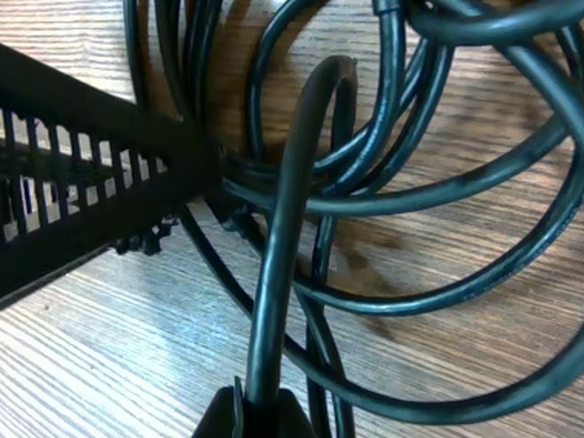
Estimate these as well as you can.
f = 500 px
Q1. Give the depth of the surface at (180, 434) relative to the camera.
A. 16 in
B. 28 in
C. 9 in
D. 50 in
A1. C. 9 in

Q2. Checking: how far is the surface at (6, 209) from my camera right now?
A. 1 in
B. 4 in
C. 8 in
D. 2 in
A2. B. 4 in

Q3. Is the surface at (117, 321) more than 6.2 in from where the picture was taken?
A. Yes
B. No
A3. A. Yes

